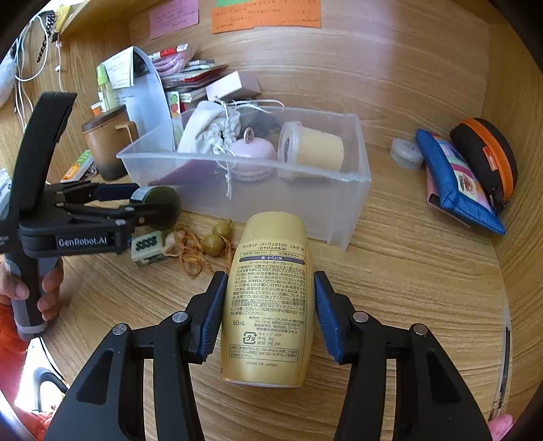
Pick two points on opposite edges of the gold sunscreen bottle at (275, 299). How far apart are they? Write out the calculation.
Actual size ≈ 4.4 cm
Edge pixels: (225, 293), (315, 305)
Apparent size = √((315 − 225)² + (305 − 293)²) = 91 px
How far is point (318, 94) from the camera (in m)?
0.310
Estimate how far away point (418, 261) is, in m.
0.164
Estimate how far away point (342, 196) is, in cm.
14.1
